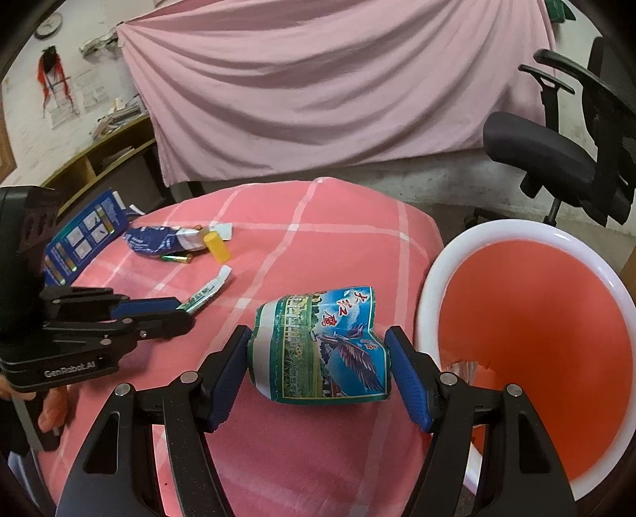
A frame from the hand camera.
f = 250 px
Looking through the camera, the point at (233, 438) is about 4 inches away.
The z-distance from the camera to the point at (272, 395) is 4 inches.
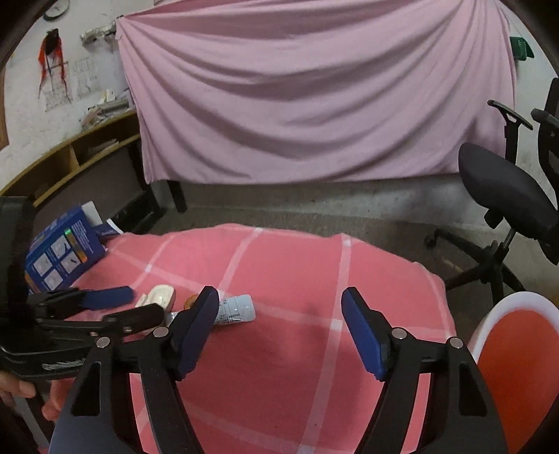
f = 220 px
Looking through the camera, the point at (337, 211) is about 41 inches away.
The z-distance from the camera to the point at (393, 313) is 6 inches.
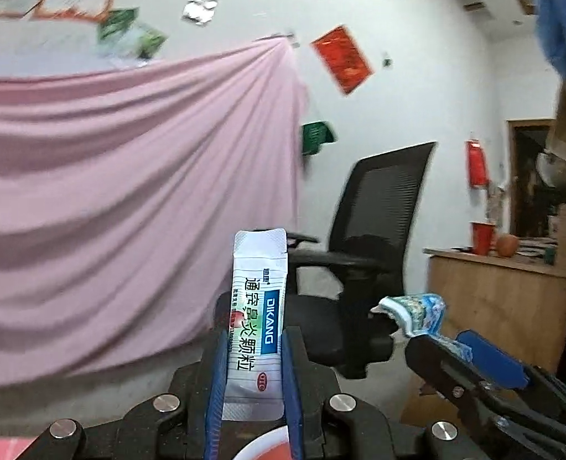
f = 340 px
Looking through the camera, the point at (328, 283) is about 60 inches away.
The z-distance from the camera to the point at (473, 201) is 102 inches.
